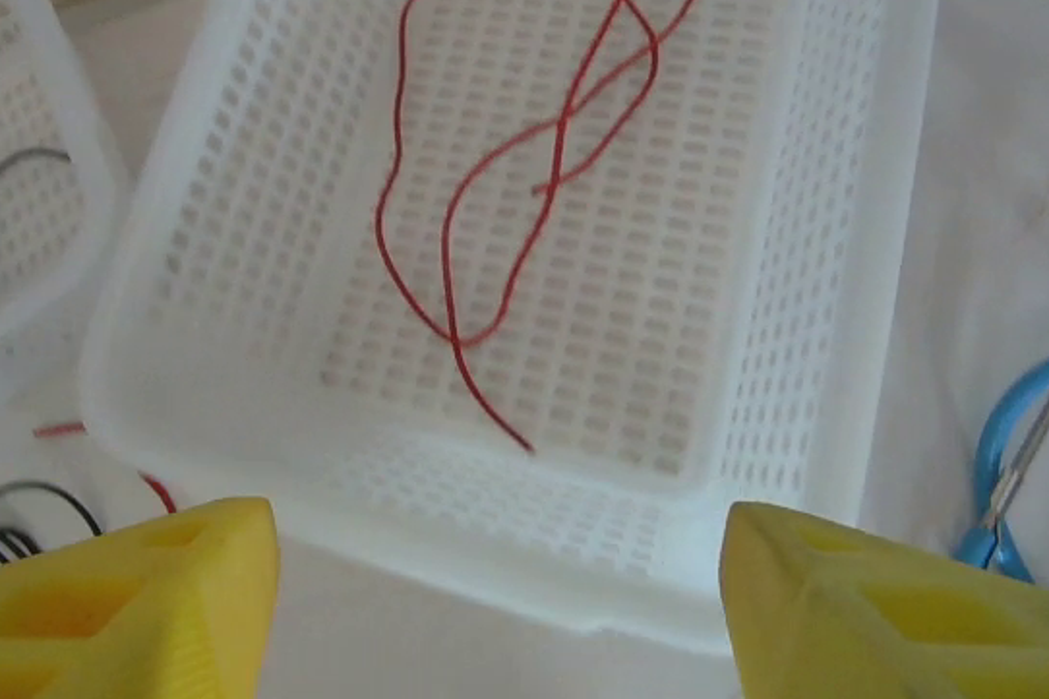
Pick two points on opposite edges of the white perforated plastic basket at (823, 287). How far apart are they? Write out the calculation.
Actual span ≈ 26.6 cm
Edges: (164, 121), (903, 239)
Span in pixels = √((903 − 164)² + (239 − 121)²) = 748 px
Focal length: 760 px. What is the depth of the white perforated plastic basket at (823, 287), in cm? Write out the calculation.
Distance from the camera = focal length × actual span / span in pixels = 760 × 26.6 / 748 = 27.0 cm
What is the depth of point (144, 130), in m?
0.43
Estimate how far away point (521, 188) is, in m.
0.36
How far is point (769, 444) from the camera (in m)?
0.26
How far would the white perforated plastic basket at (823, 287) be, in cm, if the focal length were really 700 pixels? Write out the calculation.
Distance from the camera = focal length × actual span / span in pixels = 700 × 26.6 / 748 = 24.9 cm
